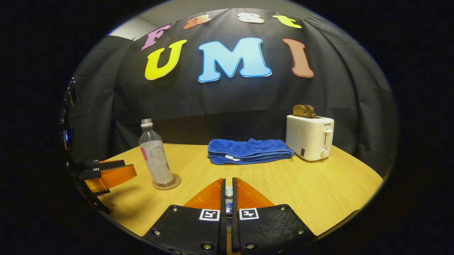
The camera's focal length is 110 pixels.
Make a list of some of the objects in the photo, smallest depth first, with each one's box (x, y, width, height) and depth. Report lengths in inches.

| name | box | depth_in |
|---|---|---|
| clear plastic bottle | [139, 119, 36, 68] | 8.4 |
| white toaster | [285, 115, 49, 46] | 11.8 |
| blue towel | [208, 139, 86, 26] | 16.9 |
| blue letter M | [198, 38, 74, 45] | 18.5 |
| yellow letter U | [145, 40, 42, 40] | 21.1 |

